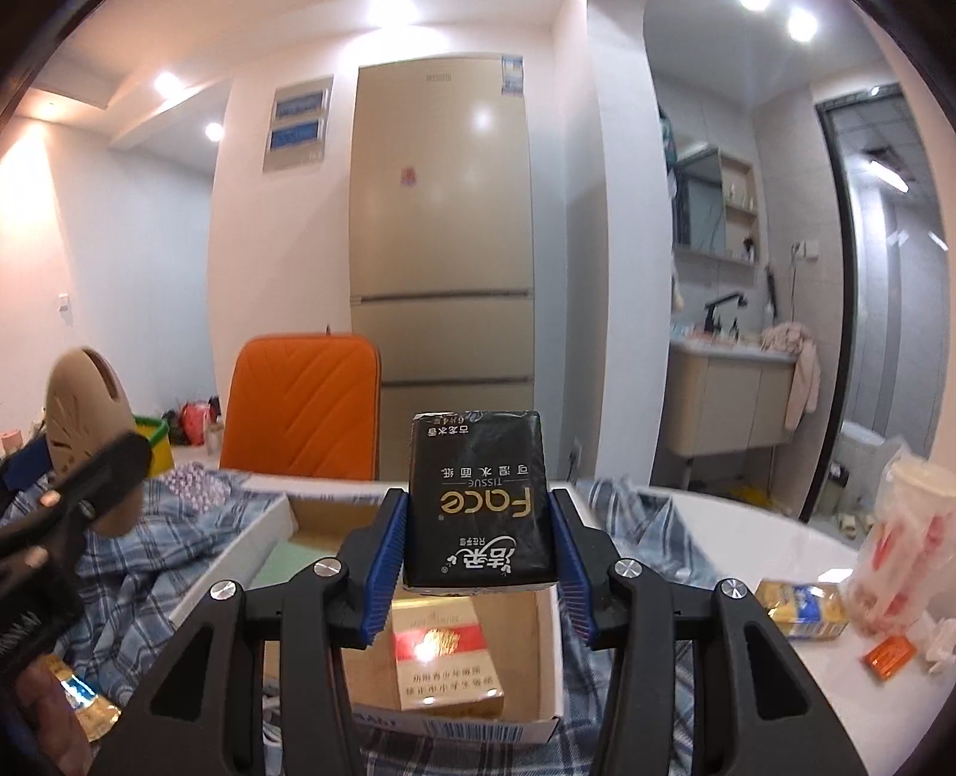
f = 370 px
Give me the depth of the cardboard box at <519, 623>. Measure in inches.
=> 8.9 inches from the camera.
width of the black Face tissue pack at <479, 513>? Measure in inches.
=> My estimate is 1.7 inches.
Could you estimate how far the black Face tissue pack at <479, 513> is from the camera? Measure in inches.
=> About 4.3 inches from the camera.
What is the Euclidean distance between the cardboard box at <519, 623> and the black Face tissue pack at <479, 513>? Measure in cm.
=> Close to 17.1 centimeters.
